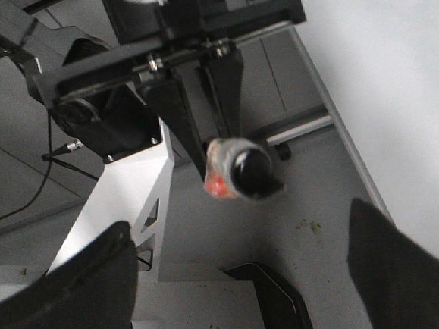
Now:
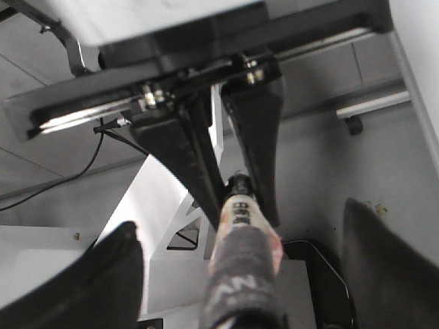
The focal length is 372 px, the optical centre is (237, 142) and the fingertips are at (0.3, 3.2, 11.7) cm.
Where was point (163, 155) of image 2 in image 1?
[162, 109]
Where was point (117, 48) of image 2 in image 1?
[130, 28]
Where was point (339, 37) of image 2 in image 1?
[273, 27]
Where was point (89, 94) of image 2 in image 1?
[105, 67]
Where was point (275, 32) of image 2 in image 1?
[234, 19]
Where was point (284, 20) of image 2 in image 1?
[238, 11]
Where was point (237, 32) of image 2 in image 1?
[212, 19]
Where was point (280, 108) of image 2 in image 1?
[241, 74]
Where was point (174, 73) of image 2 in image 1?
[169, 47]
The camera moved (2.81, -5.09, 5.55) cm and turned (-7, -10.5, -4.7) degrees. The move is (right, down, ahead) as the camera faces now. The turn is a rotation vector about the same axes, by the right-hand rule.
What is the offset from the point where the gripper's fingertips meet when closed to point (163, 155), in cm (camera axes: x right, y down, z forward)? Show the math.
In image 1: (162, 109)
Lens distortion: small
With the camera's turn undone = (162, 109) rotated by (7, 10.5, 4.7) degrees = (235, 60)
Disparity in y = 60 - 155 = -95 px
Pixels from centre = 60 - 142 = -82 px
Depth = (focal length × move down - pixels from centre × move ahead) / disparity = (372 × (-5.09) - (-82) × 5.55) / (-95) = (-1893.48 - (-455.1)) / (-95) = -1438.38 / (-95) = 15.1 cm
Right of the camera = (x - centre x) × depth / focal length = (163 - 237) × 15.1 / 372 = -3.0 cm
Down from the camera = (y - centre y) × depth / focal length = (155 - 142) × 15.1 / 372 = 0.5 cm
From the fingertips = (right, down, depth) - fingertips = (-3.0, 0.5, 15.1) - (0.3, 3.2, 11.7) = (-3.3, -2.7, 3.4) cm
Would the fingertips close on that exact spot? no
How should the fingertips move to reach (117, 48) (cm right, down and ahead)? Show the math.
In image 1: (130, 28)
Lens distortion: small
With the camera's turn undone = (130, 28) rotated by (7, 10.5, 4.7) degrees = (209, -25)
Disparity in x = 209 - 117 = 92 px
Pixels from centre = 209 - 237 = -28 px
Depth = (focal length × move right - pixels from centre × move ahead) / disparity = (372 × 2.81 - (-28) × 5.55) / 92 = (1045.32 - (-155.4)) / 92 = 1200.72 / 92 = 13.1 cm
Right of the camera = (x - centre x) × depth / focal length = (117 - 237) × 13.1 / 372 = -4.2 cm
Down from the camera = (y - centre y) × depth / focal length = (48 - 142) × 13.1 / 372 = -3.3 cm
From the fingertips = (right, down, depth) - fingertips = (-4.2, -3.3, 13.1) - (0.3, 3.2, 11.7) = (-4.5, -6.5, 1.4) cm
Would the fingertips close on that exact spot? no
